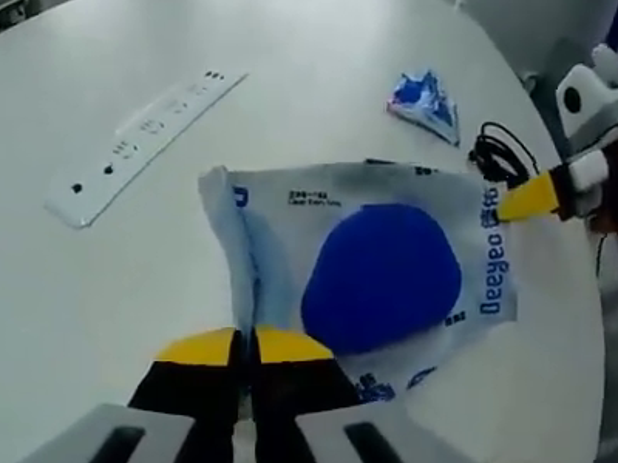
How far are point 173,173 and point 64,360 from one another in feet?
0.596

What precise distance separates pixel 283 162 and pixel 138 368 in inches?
8.54

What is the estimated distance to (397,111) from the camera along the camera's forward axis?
0.391m

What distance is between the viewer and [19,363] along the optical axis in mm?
140

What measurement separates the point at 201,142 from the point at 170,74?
0.146 meters

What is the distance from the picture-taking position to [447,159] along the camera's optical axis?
14.64 inches

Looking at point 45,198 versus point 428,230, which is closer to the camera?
point 428,230

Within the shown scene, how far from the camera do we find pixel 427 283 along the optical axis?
170 mm

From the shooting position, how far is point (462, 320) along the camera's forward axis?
20.4 centimetres

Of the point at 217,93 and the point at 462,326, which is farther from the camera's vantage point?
the point at 217,93

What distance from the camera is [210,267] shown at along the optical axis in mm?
224

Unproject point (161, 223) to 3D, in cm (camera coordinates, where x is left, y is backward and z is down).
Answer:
(11.3, -23.3, -0.5)

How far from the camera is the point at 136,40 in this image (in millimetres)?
396

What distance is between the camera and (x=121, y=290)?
0.195 metres

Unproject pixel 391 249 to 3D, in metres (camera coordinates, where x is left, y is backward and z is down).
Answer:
(-0.041, -0.159, 0.009)

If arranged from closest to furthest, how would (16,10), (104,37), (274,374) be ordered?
(274,374)
(104,37)
(16,10)

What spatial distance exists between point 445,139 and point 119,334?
42.0 centimetres

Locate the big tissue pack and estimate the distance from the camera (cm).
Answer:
(373,278), 15.3 cm

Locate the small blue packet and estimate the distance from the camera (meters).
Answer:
[424,101], 0.409 meters
